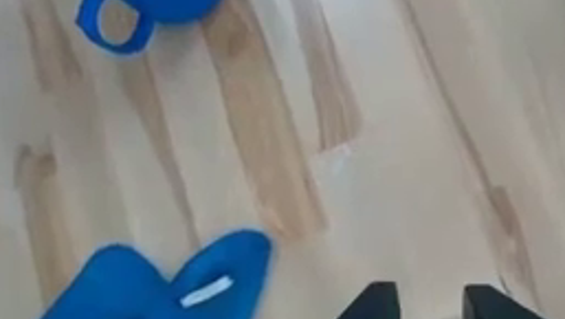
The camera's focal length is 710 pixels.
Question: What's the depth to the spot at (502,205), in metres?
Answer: Approximately 0.421 m.

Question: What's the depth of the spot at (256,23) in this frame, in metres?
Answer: Looks like 0.516 m.

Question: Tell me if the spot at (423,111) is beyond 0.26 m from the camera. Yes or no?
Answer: Yes.

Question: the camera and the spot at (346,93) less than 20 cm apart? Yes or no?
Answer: No.

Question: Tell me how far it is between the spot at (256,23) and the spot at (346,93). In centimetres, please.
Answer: Just about 8.8 cm.

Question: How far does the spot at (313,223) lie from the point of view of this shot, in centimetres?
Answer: 46.3 cm from the camera.

